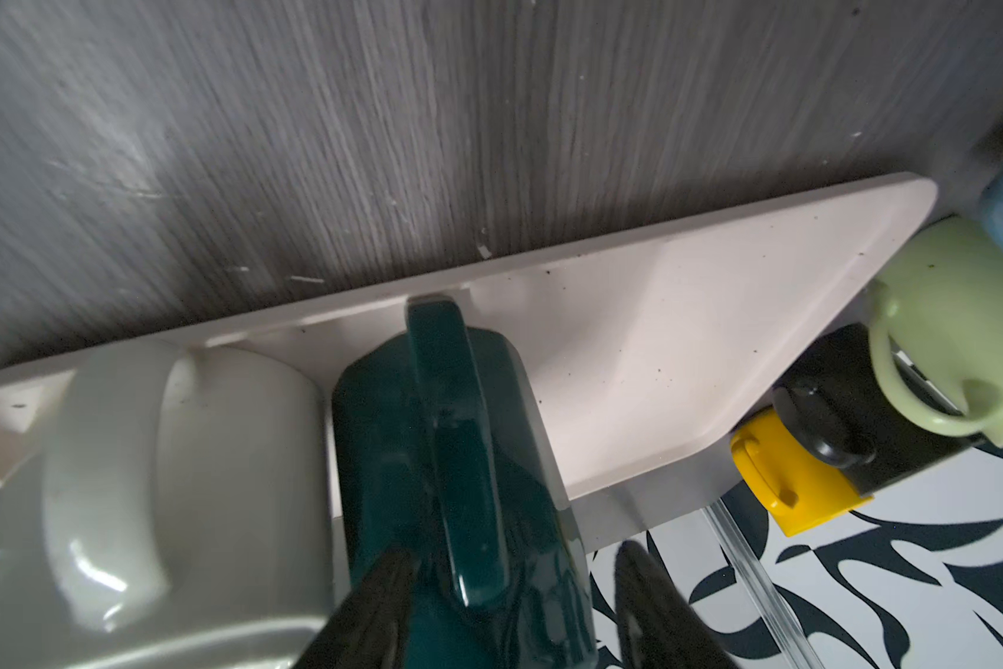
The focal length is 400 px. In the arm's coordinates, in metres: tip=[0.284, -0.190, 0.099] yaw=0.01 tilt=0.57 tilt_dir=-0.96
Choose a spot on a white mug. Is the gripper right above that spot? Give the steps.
White mug: at (150, 584)
Spot straight below the gripper: (488, 510)
Gap right in the image ≈ -0.070 m
Gap up in the image ≈ 0.013 m (measured parallel to the ground, though from here the point appears below the landing spot)
Image right, in the arm's axes = (cos(yaw), sin(yaw)) = (cos(0.01), sin(0.01)) = (1.000, 0.010)
Image up, in the arm's axes = (-sin(yaw), cos(yaw)) = (-0.010, 1.000)
Move = gap right · image right + gap up · image up = -0.070 · (1.000, 0.010) + 0.013 · (-0.010, 1.000) = (-0.070, 0.012) m
Target = tip + move = (0.284, -0.190) + (-0.070, 0.012) = (0.214, -0.178) m
Distance to move = √((-0.070)² + 0.012²) = 0.071 m
Lined up (within 0.02 m)? 0.071 ≥ 0.02, so no
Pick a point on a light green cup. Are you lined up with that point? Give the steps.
Light green cup: at (968, 313)
Spot straight below the gripper: (488, 510)
Gap right in the image ≈ 0.268 m
Gap up in the image ≈ -0.051 m (measured parallel to the ground, though from here the point appears above the landing spot)
Image right, in the arm's axes = (cos(yaw), sin(yaw)) = (cos(0.01), sin(0.01)) = (1.000, 0.010)
Image up, in the arm's axes = (-sin(yaw), cos(yaw)) = (-0.010, 1.000)
Move = gap right · image right + gap up · image up = 0.268 · (1.000, 0.010) + (-0.051) · (-0.010, 1.000) = (0.269, -0.048) m
Target = tip + move = (0.284, -0.190) + (0.269, -0.048) = (0.553, -0.238) m
Distance to move = √(0.269² + (-0.048)²) = 0.273 m
Lined up (within 0.02 m)? 0.273 ≥ 0.02, so no
